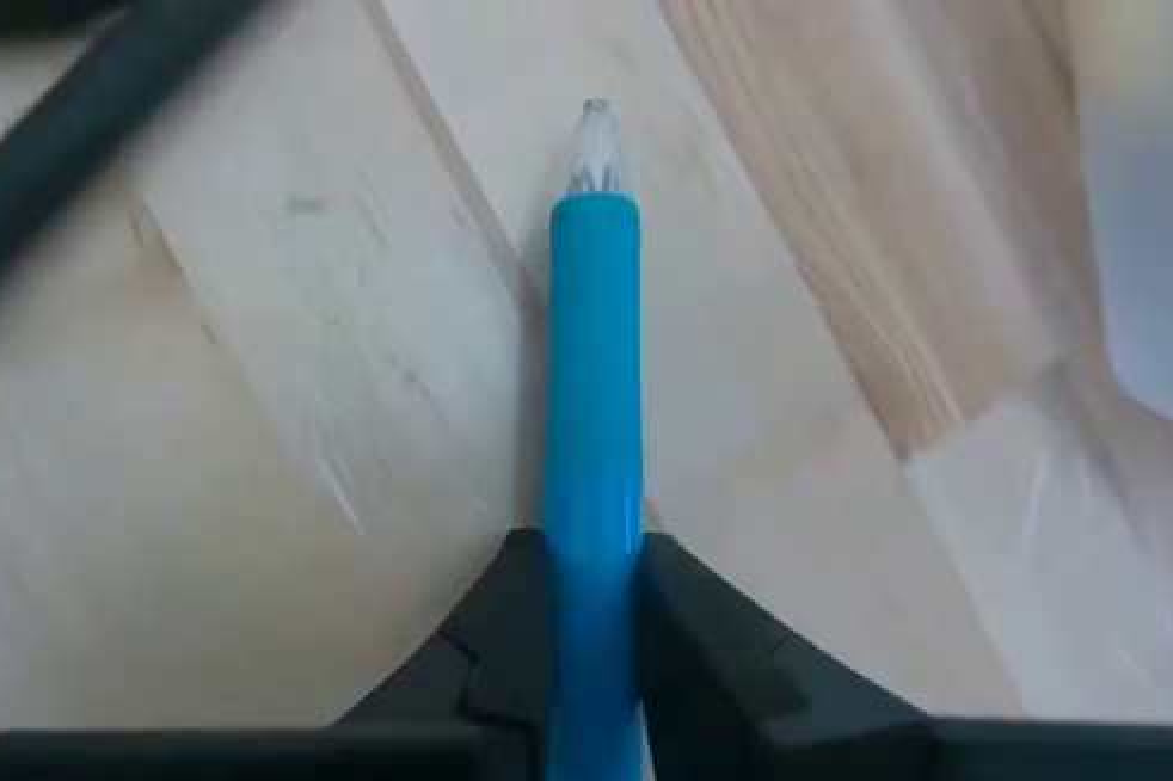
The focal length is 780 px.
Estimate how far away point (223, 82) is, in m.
0.092
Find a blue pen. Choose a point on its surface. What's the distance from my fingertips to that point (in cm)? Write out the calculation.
Where the fingertips would meet: pixel (583, 568), depth ≈ 10.9 cm
Blue pen: pixel (593, 452), depth ≈ 9.5 cm
Forward = object depth − fingertip depth = 9.5 − 10.9 = -1.4 cm
Right of the fingertips ≈ 0.0 cm
Down from the fingertips ≈ -1.6 cm
Distance = √(forward² + right² + down²) = √((-1.4)² + 0.0² + (-1.6)²) = 2.1 cm
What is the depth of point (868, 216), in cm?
11.8
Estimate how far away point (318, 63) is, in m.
0.095
